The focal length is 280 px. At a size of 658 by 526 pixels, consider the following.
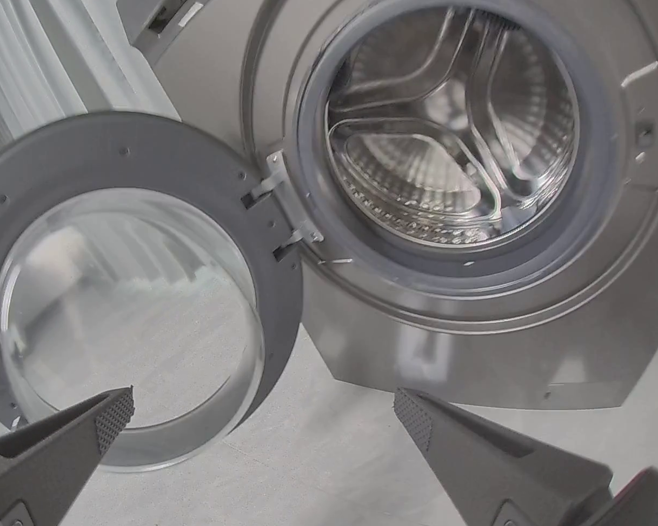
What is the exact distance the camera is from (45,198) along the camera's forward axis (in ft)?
0.563

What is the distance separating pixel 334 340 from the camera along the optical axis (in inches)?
20.69

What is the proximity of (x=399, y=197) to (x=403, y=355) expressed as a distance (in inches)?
12.62

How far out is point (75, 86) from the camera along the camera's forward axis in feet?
2.628

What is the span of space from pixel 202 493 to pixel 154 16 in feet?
2.874

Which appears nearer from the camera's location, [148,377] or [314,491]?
[314,491]

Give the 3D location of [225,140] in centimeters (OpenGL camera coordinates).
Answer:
(-12.9, 16.0, -32.7)

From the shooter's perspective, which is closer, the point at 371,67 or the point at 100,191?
the point at 100,191

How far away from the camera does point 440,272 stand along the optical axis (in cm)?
36.2

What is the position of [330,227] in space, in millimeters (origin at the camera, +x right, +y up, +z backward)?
(2, 46, -366)

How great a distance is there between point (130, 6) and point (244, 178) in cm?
29.1

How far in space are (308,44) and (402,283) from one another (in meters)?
0.296

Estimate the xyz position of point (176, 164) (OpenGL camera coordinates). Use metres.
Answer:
(-0.151, 0.102, -0.248)

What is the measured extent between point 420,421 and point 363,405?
558 mm

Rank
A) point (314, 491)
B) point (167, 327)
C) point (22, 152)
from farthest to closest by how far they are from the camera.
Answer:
point (167, 327) > point (314, 491) > point (22, 152)

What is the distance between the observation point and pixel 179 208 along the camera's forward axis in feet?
0.839

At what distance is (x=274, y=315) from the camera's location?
356 mm

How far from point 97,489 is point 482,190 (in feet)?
4.120

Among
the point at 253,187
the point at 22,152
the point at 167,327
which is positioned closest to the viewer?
the point at 22,152

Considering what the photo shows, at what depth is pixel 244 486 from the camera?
49.3 centimetres

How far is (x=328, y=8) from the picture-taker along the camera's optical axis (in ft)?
0.654

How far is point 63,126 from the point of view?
0.554 feet

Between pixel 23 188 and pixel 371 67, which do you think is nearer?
pixel 23 188
